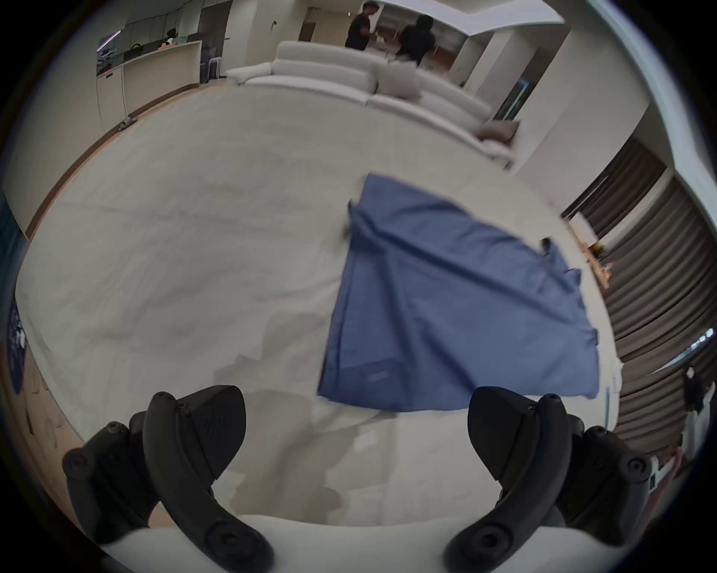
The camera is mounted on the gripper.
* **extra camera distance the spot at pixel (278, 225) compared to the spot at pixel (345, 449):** 0.081 metres.
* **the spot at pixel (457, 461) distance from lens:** 0.156 metres.
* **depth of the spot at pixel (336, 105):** 0.528 metres.
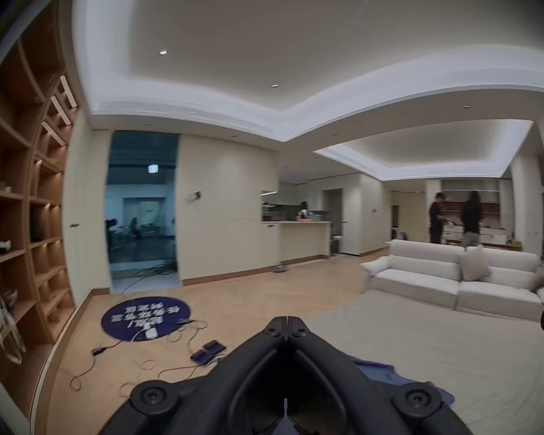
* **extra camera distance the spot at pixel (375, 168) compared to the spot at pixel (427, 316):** 4.405 metres.
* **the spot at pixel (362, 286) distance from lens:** 2.313 metres.
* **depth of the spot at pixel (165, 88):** 1.990 metres.
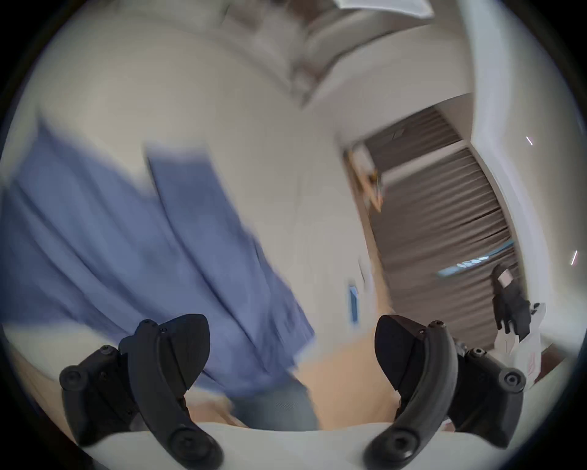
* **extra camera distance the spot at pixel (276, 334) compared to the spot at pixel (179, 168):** 0.053 metres.
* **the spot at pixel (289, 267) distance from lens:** 0.397 metres.
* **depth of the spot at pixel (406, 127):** 2.621 metres.
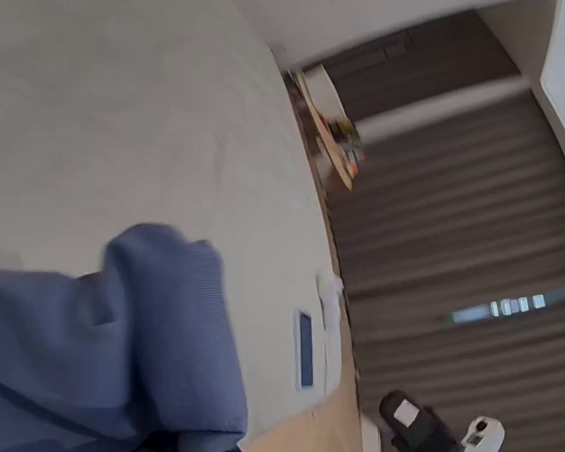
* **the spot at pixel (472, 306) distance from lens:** 2.590 metres.
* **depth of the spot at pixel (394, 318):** 2.829 metres.
